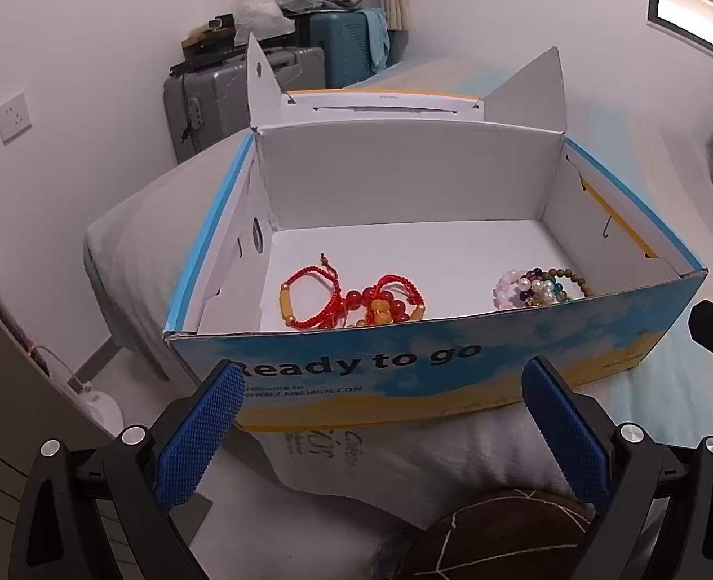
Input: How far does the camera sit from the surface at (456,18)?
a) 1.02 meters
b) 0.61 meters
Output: a)
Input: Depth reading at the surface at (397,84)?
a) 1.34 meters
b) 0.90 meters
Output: b)
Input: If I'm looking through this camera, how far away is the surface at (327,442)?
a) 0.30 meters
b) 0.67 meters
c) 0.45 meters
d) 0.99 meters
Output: a)
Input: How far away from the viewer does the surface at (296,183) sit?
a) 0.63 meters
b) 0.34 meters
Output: b)
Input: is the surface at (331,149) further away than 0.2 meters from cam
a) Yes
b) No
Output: a)
